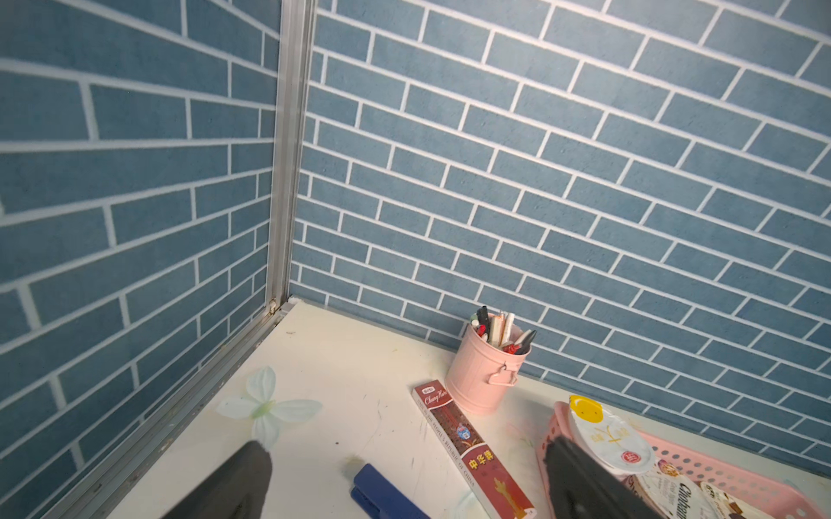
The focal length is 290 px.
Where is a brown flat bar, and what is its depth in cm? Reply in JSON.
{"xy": [471, 449], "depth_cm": 37.3}
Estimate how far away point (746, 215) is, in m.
0.426
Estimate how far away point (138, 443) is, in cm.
31.7
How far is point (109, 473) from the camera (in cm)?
29.0
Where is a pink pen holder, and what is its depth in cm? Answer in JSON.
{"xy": [482, 378], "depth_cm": 41.4}
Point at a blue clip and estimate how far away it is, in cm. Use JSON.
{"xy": [383, 493], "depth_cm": 28.7}
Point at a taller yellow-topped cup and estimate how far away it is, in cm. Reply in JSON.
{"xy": [606, 440], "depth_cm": 32.6}
